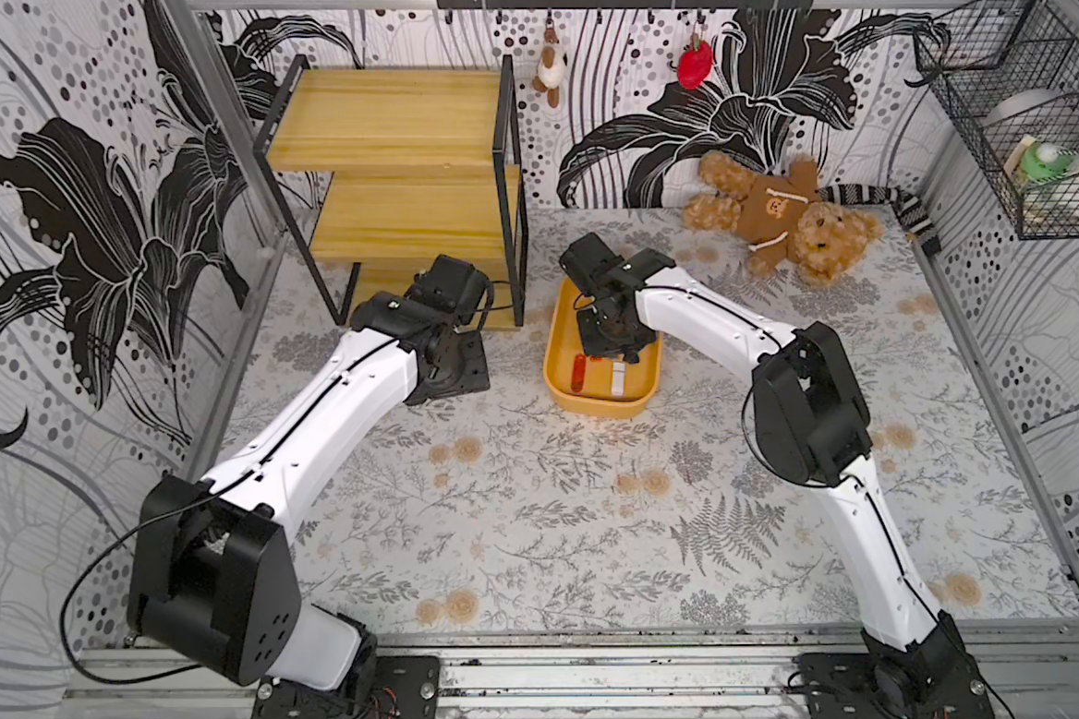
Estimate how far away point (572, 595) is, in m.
0.822
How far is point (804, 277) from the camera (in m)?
1.109
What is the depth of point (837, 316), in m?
1.087
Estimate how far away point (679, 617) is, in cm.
80.5
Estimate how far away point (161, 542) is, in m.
0.427
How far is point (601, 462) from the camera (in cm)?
93.3
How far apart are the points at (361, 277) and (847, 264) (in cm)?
79.7
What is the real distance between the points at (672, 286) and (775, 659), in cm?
45.6
